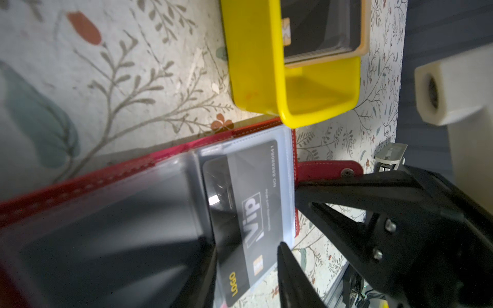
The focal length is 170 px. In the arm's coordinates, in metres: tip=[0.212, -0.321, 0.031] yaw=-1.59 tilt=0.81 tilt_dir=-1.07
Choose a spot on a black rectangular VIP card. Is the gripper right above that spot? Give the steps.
Black rectangular VIP card: pixel (248, 200)
Going straight down, the gripper lands at: (235, 247)
Offset right in the image ~ 0.010 m
Offset up in the image ~ 0.024 m
Image right, in the arm's axes = (cos(yaw), sin(yaw)) = (cos(-1.59), sin(-1.59)) = (-0.019, -1.000)
Image up, in the arm's axes = (-sin(yaw), cos(yaw)) = (1.000, -0.019)
Move = offset right * image right + offset up * image up = 0.010 * (-0.019, -1.000) + 0.024 * (1.000, -0.019) = (0.024, -0.010) m
New position = tip + move = (0.212, -0.321) + (0.024, -0.010) = (0.236, -0.331) m
Length of the move = sqrt(0.024**2 + (-0.010)**2) = 0.026 m
Lined up (within 0.02 m)? 0.026 >= 0.02, so no
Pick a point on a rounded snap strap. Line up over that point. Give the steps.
Rounded snap strap: pixel (328, 170)
Going straight down, the gripper lands at: (235, 247)
Offset right in the image ~ 0.087 m
Offset up in the image ~ 0.033 m
Image right, in the arm's axes = (cos(yaw), sin(yaw)) = (cos(-1.59), sin(-1.59)) = (-0.019, -1.000)
Image up, in the arm's axes = (-sin(yaw), cos(yaw)) = (1.000, -0.019)
Move = offset right * image right + offset up * image up = 0.087 * (-0.019, -1.000) + 0.033 * (1.000, -0.019) = (0.031, -0.088) m
New position = tip + move = (0.212, -0.321) + (0.031, -0.088) = (0.243, -0.409) m
Length of the move = sqrt(0.031**2 + (-0.088)**2) = 0.093 m
Lined up before the move (within 0.02 m)? 0.093 >= 0.02, so no
